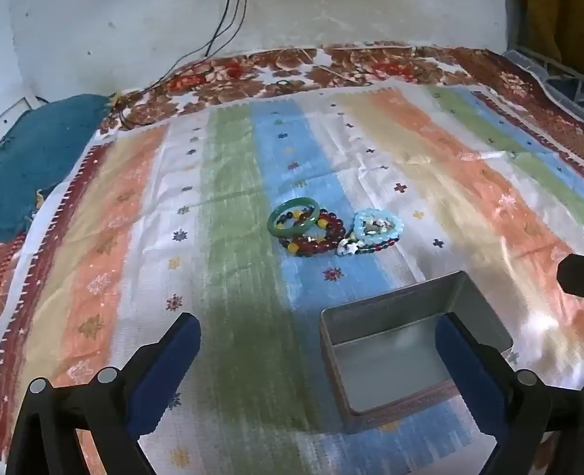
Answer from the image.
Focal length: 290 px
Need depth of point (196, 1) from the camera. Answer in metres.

approx. 0.689 metres

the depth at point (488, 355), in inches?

approx. 2.8 inches

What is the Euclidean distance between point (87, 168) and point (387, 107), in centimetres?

approx. 77.7 centimetres

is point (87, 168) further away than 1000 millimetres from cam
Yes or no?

no

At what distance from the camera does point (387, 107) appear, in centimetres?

approx. 64.5 centimetres

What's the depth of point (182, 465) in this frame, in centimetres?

approx. 18.1 centimetres

